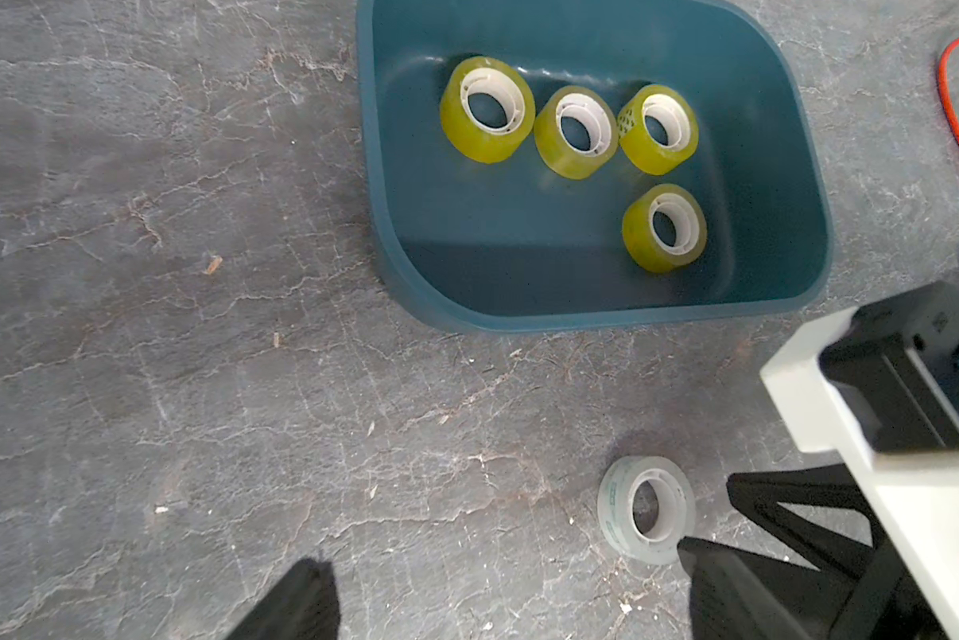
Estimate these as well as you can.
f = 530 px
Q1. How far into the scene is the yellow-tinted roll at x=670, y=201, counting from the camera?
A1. 31.6 centimeters

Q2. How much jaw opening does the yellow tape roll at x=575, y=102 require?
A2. 5.0 centimeters

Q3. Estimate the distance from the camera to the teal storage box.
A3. 27.9 centimeters

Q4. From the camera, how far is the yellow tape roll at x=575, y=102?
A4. 30.6 centimeters

